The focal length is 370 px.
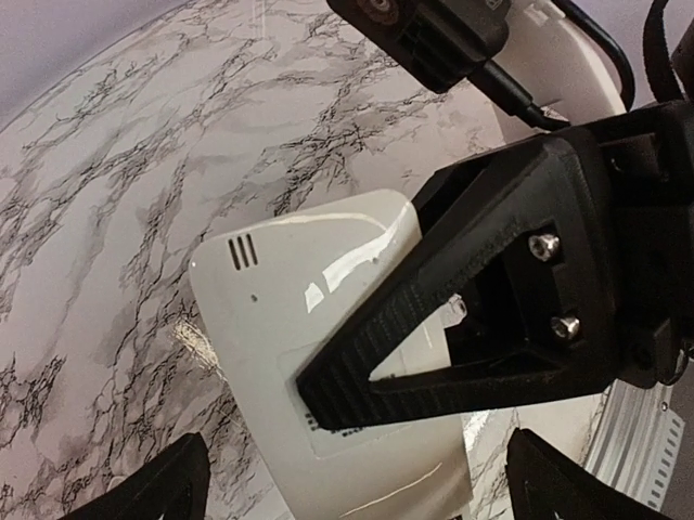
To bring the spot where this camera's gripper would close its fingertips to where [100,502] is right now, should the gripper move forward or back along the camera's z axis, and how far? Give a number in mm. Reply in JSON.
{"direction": "back", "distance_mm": 40}

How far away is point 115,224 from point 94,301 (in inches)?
2.68

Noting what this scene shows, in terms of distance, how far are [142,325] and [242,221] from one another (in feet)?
0.36

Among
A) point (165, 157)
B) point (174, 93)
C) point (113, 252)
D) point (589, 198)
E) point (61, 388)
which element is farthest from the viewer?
point (174, 93)

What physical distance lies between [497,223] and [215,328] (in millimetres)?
64

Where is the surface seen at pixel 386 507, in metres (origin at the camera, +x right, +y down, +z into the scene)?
(0.010, 0.071, 0.092)

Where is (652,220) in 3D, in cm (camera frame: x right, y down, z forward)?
(6.5, -1.0, 6.1)

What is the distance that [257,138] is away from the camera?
315 mm

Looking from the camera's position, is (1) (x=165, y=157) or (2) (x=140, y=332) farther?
(1) (x=165, y=157)

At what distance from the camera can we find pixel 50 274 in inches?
9.22

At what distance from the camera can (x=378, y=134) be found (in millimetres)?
336

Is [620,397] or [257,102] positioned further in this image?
[257,102]

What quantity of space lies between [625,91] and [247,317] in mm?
113

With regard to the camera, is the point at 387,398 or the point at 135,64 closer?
the point at 387,398

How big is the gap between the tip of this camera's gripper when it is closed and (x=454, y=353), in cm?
4.0

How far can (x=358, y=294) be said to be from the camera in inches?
3.20

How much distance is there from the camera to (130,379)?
0.22m

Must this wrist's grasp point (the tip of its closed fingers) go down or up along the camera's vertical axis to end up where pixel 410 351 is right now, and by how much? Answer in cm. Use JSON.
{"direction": "up", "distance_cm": 3.3}

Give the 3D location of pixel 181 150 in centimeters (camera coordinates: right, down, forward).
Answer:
(-15.8, -10.8, 30.0)

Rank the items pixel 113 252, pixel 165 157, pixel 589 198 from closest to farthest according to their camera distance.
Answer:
1. pixel 589 198
2. pixel 113 252
3. pixel 165 157

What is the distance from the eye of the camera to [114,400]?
207 millimetres

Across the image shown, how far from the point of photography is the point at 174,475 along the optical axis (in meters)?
0.07

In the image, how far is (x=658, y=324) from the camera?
6.5 cm

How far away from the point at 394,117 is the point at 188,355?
290mm

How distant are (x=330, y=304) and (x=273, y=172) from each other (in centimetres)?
24.6

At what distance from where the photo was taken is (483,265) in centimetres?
7.3

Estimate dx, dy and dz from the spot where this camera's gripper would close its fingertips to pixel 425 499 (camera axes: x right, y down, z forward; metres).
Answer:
(0.021, 0.017, 0.002)
